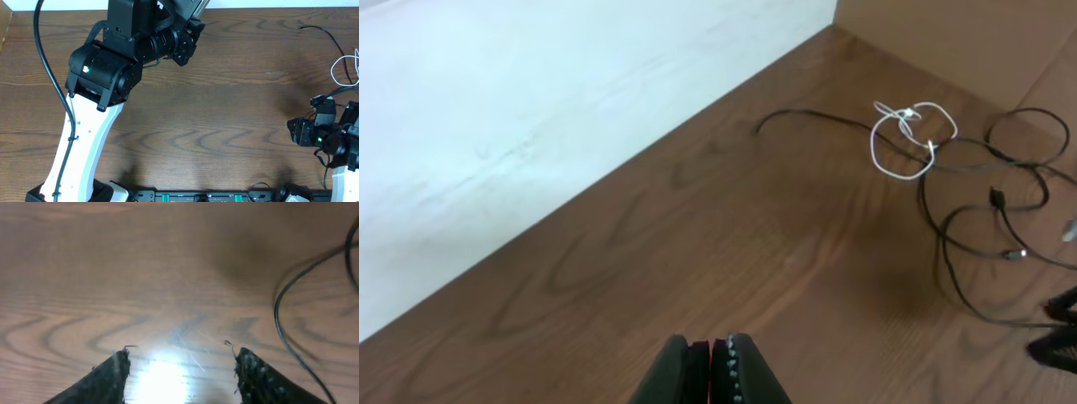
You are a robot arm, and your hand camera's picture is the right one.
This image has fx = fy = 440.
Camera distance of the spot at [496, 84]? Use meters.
0.472
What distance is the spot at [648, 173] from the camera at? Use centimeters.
71.0
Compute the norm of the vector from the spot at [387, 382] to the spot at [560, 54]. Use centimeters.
44.5
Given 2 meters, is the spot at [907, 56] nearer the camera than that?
yes
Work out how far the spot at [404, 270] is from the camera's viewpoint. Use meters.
0.520
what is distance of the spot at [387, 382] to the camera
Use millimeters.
509
